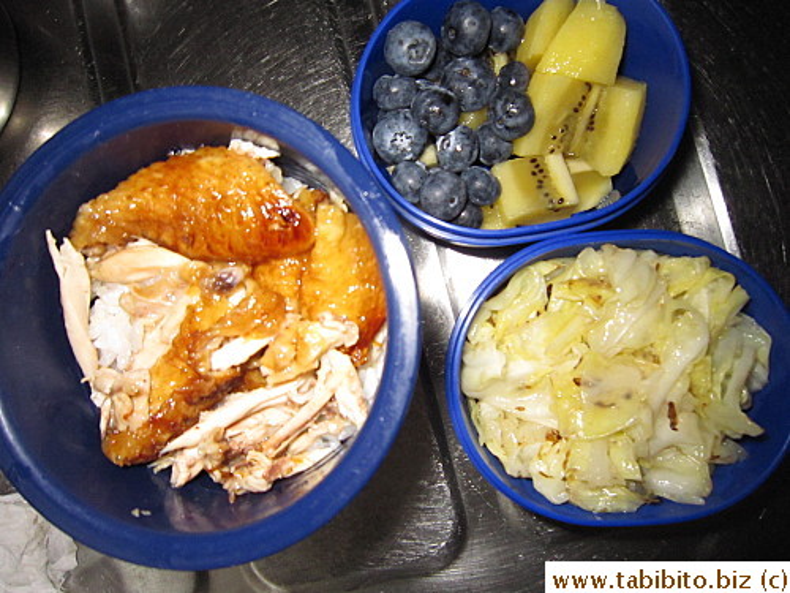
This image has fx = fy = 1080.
> Quick check: width of the grilled chicken wing at (201, 211)? Roughly is fine.
Somewhere near 3 centimetres.
> What's the camera's distance to the blueberry at (410, 48)? Roughly is fine.
The blueberry at (410, 48) sits about 32 centimetres away.
> Please, the length of the kiwi chunk at (613, 125)? Roughly is fine.
3 centimetres.
